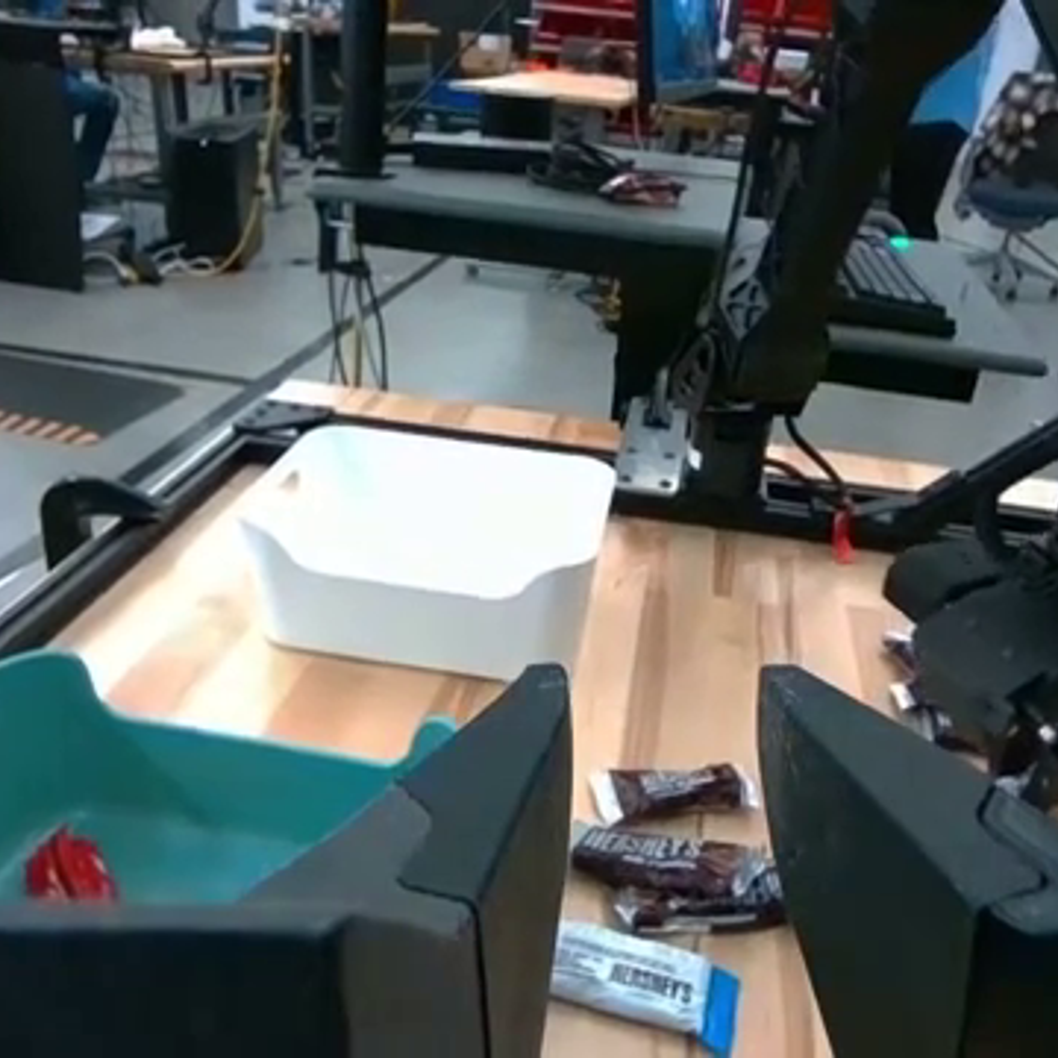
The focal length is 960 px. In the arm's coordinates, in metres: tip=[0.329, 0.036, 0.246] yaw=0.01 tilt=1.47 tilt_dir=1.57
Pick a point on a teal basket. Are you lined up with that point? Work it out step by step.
Teal basket: at (204, 806)
Spot straight below the gripper: below the picture
Offset right in the picture ≈ -0.150 m
Offset up in the picture ≈ 0.221 m
Picture right, in the arm's axes = (cos(yaw), sin(yaw)) = (cos(0.01), sin(0.01)) = (1.000, 0.010)
Picture up, in the arm's axes = (-sin(yaw), cos(yaw)) = (-0.010, 1.000)
Move = offset right × picture right + offset up × picture up = -0.150 × (1.000, 0.010) + 0.221 × (-0.010, 1.000) = (-0.152, 0.220) m
Target = tip + move = (0.329, 0.036) + (-0.152, 0.220) = (0.177, 0.256) m
Length of the move = √((-0.152)² + 0.220²) = 0.267 m
Lined up (within 0.02 m)? 0.267 ≥ 0.02, so no
